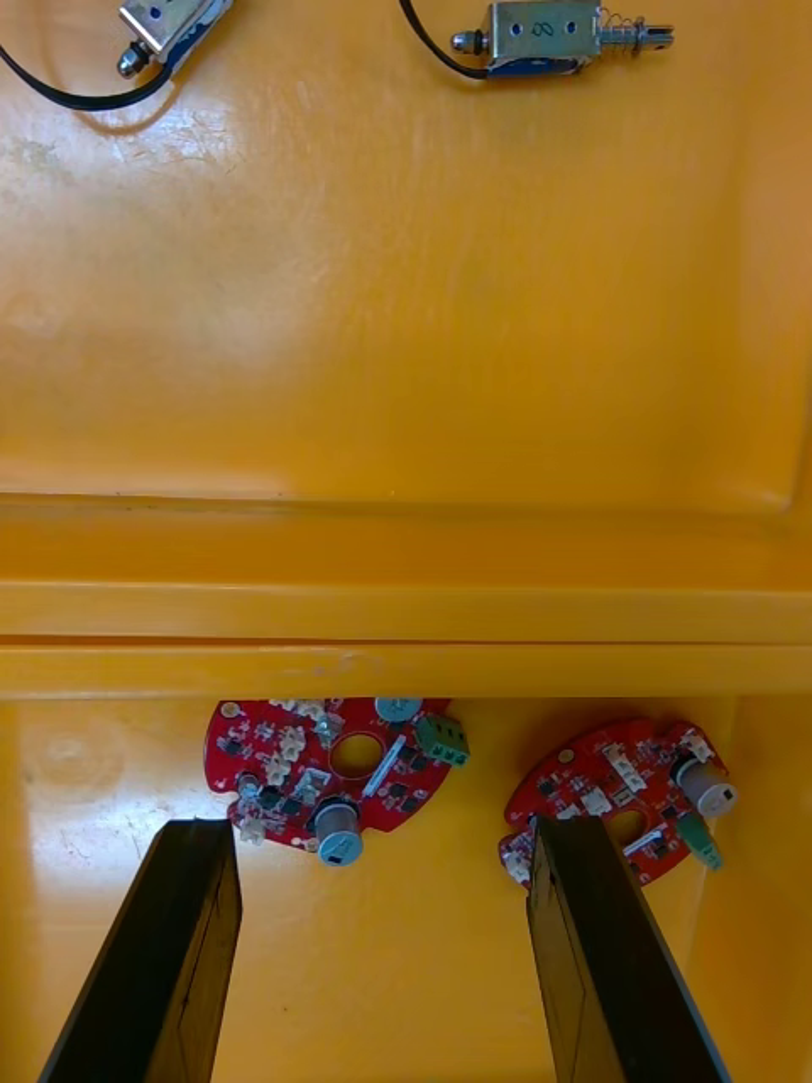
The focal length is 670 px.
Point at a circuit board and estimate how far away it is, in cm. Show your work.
Position in the image: (278, 769)
Edges: (207, 775), (445, 775)
Size in pixels = 445 - 207 = 238 px
Real size ≈ 8.7 cm
Distance = focal length × real size / size in pixels = 670 × 8.7 / 238 = 24.5 cm
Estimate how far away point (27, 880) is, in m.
0.254
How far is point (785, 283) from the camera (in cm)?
21.5
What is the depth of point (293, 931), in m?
0.270
